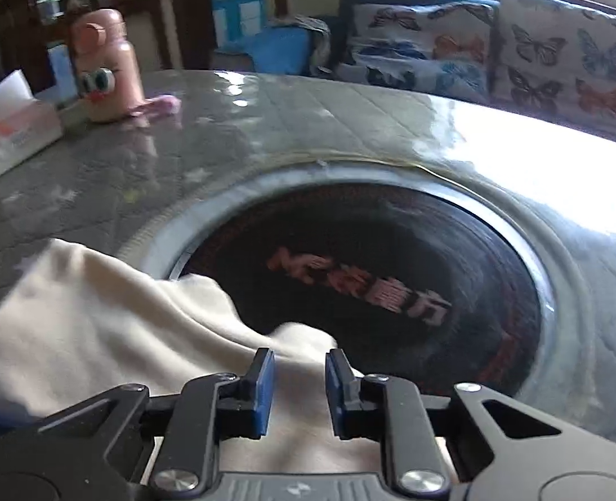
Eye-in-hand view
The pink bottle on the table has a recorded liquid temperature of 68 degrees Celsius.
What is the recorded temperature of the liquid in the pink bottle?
The recorded temperature of the liquid is 68 degrees Celsius.
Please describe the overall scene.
A dark gripper is positioned over a crumpled beige cloth on a grey table with a round black panel set in its middle. A pink bottle and a tissue box stand toward the left side of the table. Behind it is seating covered in butterfly-patterned fabric, and bright light reflects off the tabletop.
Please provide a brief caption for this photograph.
Gripper above beige cloth on a table
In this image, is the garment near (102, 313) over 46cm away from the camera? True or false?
false
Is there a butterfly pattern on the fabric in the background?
Yes, the fabric in the background is patterned with butterflies.
